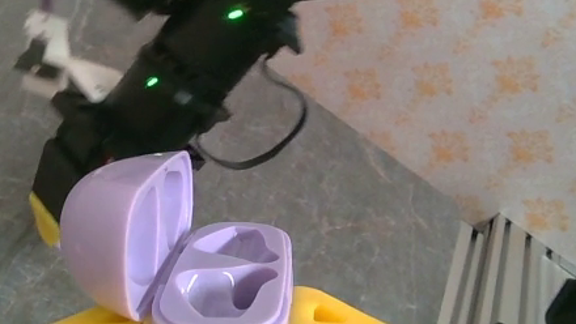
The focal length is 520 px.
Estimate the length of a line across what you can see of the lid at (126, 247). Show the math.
Actual span: about 2.5 cm
Endpoints: (126, 160), (126, 315)
Span in pixels = 315 - 160 = 155 px
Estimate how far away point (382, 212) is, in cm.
57.7
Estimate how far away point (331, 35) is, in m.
0.722
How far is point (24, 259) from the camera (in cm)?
35.7
